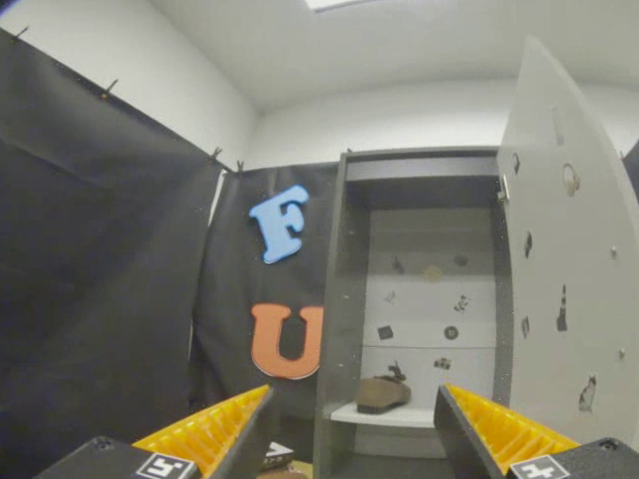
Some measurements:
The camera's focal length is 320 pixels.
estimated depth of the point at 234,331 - 111.5 centimetres
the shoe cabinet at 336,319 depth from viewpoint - 61.0 centimetres
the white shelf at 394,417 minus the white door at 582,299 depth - 27.4 centimetres
